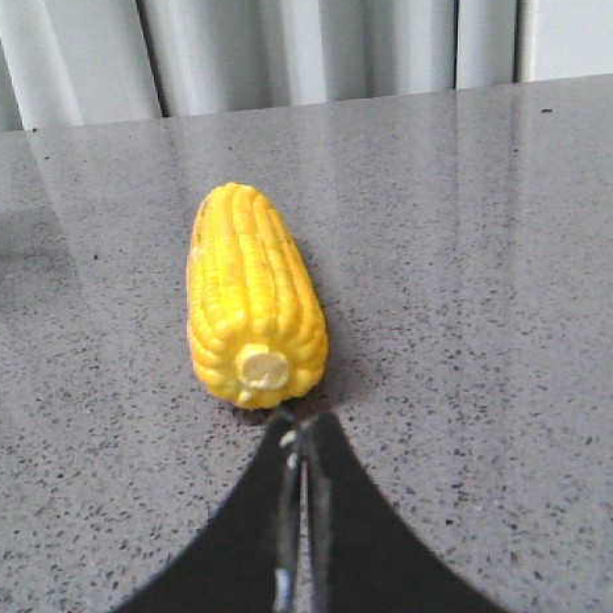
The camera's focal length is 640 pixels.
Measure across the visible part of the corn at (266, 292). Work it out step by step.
Real size ~ 4.6 cm
Edge pixels: (188, 305), (310, 285)
Size in the image = sqrt((310 - 188)**2 + (305 - 285)**2) = 124 px
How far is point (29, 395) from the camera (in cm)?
26.6
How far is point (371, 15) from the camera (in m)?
0.64
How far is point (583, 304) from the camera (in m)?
0.28
